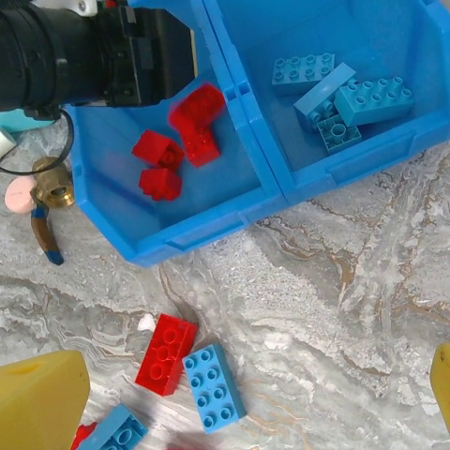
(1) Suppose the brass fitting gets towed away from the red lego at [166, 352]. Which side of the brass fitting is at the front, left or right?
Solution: left
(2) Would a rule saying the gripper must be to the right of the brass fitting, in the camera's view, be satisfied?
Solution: yes
